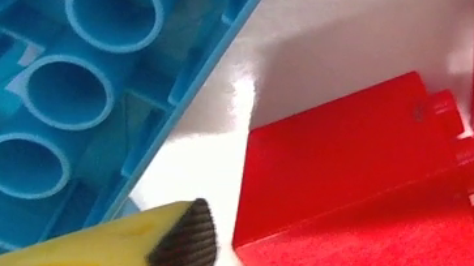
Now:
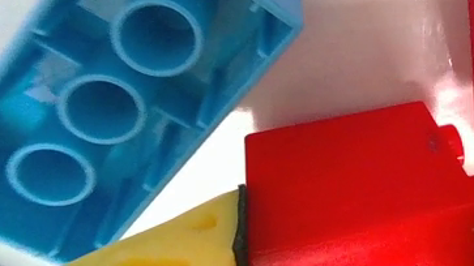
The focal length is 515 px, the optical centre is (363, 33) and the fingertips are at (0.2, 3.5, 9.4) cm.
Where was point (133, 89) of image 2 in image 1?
[98, 69]
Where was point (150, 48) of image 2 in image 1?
[112, 24]
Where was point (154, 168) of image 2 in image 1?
[133, 153]
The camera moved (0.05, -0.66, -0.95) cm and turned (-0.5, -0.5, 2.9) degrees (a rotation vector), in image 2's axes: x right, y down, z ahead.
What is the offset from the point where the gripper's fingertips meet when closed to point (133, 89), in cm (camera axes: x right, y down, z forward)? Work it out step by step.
Match in image 1: (98, 69)
Lens distortion: small
Without the rotation = (98, 69) rotated by (0.5, 0.5, -2.9) degrees = (106, 78)
Shift in x = 106 - 133 = -27 px
Pixels from centre = 106 - 363 = -257 px
Depth = (focal length * move right - pixels from centre * move ahead) / shift = (515 * 0.05 - (-257) * (-0.95)) / (-27) = (25.75 - 244.15) / (-27) = -218.4 / (-27) = 8.1 cm
Right of the camera = (x - centre x) * depth / focal length = (133 - 363) * 8.1 / 515 = -3.6 cm
Down from the camera = (y - centre y) * depth / focal length = (89 - 33) * 8.1 / 515 = 0.9 cm
Offset = (right, down, depth) - fingertips = (-3.6, 0.9, 8.1) - (0.2, 3.5, 9.4) = (-3.8, -2.6, -1.3) cm
If I closed now, would that point be between the fingertips? no
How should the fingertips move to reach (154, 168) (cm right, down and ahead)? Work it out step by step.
Match in image 1: (133, 153)
Lens distortion: small
Without the rotation = (133, 153) rotated by (0.5, 0.5, -2.9) degrees = (145, 159)
Shift in x = 145 - 154 = -9 px, too small to triangulate
Depth ~ 9.0 cm
Right of the camera = (x - centre x) * depth / focal length = (154 - 363) * 9.0 / 515 = -3.7 cm
Down from the camera = (y - centre y) * depth / focal length = (168 - 33) * 9.0 / 515 = 2.4 cm
Offset = (right, down, depth) - fingertips = (-3.7, 2.4, 9.0) - (0.2, 3.5, 9.4) = (-3.9, -1.1, -0.4) cm
If I closed now, would that point be between the fingertips? maybe
